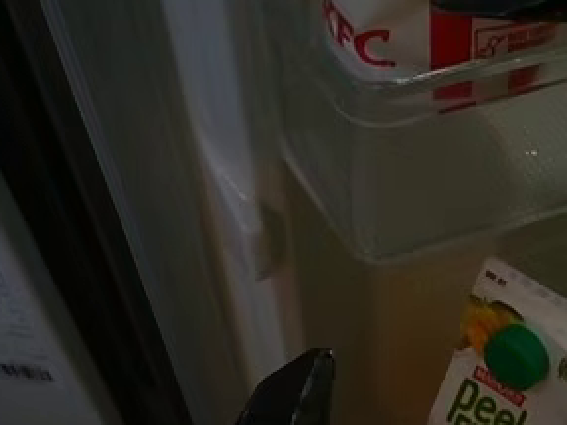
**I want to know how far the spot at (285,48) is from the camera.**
220 mm

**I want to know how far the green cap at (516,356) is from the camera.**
306 mm

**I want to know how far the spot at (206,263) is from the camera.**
310 mm

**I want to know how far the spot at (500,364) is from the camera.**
316 mm

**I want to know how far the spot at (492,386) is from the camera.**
331 mm

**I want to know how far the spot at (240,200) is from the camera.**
256 mm

